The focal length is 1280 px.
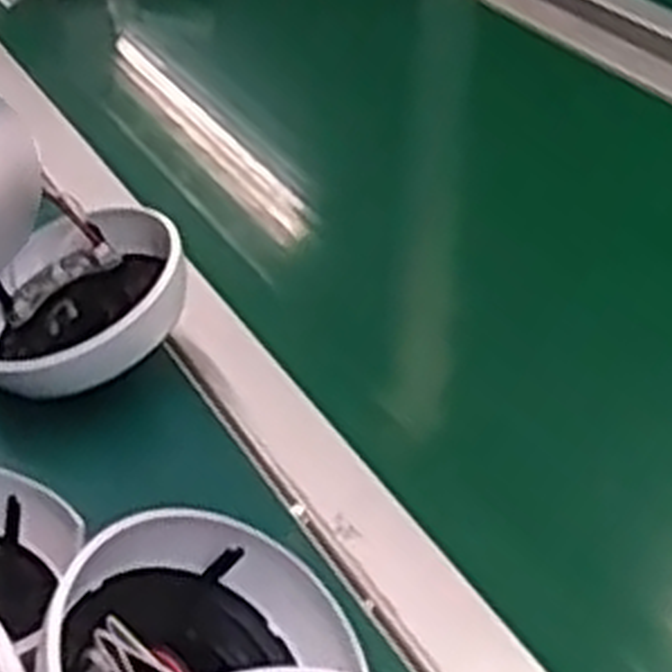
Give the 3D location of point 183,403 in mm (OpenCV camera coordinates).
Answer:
(-75, 33, 630)

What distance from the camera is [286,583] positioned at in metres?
0.47

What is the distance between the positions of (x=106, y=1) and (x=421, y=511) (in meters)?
0.72

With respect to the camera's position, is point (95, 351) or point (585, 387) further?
point (585, 387)

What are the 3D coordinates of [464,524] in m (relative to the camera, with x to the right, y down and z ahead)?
(0.150, 0.221, 1.531)

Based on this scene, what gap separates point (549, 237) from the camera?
1438 millimetres

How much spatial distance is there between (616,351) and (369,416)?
295mm

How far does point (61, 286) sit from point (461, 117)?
78.8 centimetres

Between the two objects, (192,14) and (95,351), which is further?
(192,14)

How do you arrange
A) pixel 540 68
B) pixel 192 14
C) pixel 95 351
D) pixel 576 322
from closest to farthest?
1. pixel 95 351
2. pixel 192 14
3. pixel 540 68
4. pixel 576 322

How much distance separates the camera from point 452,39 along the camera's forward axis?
130.9 centimetres

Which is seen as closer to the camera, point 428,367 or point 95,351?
point 95,351

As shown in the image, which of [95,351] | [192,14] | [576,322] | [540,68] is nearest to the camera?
[95,351]

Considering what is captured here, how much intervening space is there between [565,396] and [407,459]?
0.20 metres

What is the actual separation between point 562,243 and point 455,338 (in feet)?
0.55

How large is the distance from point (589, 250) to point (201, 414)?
34.97 inches

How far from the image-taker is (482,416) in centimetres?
156.5

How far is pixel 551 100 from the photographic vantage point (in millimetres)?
1355

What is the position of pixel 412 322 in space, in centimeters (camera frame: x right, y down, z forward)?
(8.8, -1.6, 147.6)

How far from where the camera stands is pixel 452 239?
4.730 feet

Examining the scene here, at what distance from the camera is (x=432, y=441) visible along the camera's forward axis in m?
1.54

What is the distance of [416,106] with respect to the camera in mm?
1344

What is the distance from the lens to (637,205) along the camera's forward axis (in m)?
1.42
